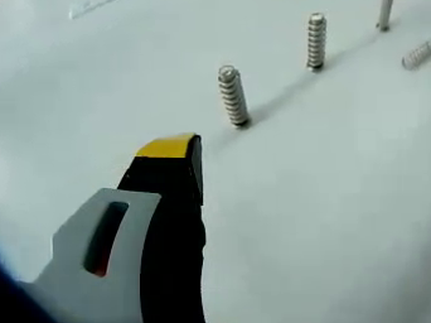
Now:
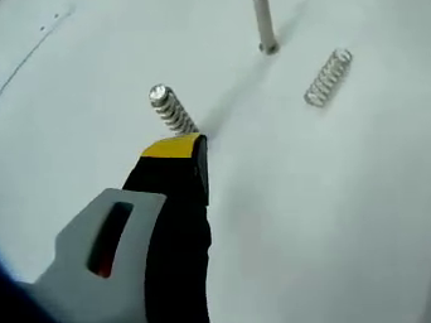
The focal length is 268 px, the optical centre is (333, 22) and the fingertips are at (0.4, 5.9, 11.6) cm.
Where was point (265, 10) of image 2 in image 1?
[390, 0]
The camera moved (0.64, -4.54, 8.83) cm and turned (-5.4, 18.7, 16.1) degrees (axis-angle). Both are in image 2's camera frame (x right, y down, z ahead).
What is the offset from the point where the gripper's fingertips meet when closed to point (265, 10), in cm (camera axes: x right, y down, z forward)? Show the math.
Same point in image 1: (390, 0)
Lens distortion: small
With the camera's turn undone = (390, 0) rotated by (5.4, -18.7, -16.1) degrees = (291, -28)
Disparity in y = -28 - 10 = -38 px
Pixels from centre = -28 - 22 = -50 px
Depth = (focal length * move down - pixels from centre * move ahead) / disparity = (268 * (-4.54) - (-50) * 8.83) / (-38) = (-1216.72 - (-441.5)) / (-38) = -775.22 / (-38) = 20.4 cm
Right of the camera = (x - centre x) * depth / focal length = (265 - 333) * 20.4 / 268 = -5.2 cm
Down from the camera = (y - centre y) * depth / focal length = (10 - 22) * 20.4 / 268 = -0.9 cm
From the fingertips = (right, down, depth) - fingertips = (-5.2, -0.9, 20.4) - (0.4, 5.9, 11.6) = (-5.6, -6.8, 8.8) cm
Between the fingers? no
